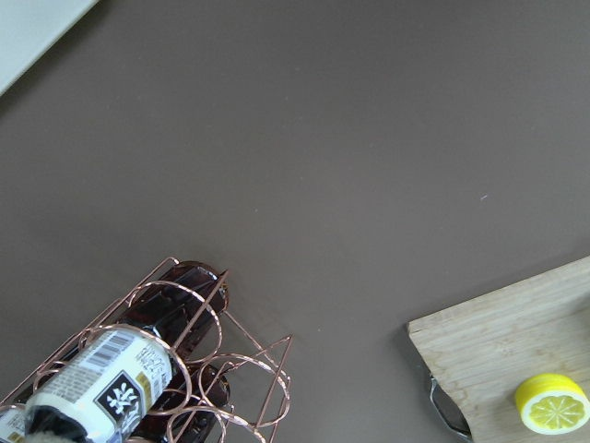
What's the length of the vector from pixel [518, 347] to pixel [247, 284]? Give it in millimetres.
255
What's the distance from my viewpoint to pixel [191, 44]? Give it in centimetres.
32.1
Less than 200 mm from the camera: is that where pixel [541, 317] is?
no
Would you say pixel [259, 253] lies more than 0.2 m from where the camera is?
yes
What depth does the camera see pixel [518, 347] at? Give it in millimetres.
383
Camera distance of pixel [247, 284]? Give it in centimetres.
41.5
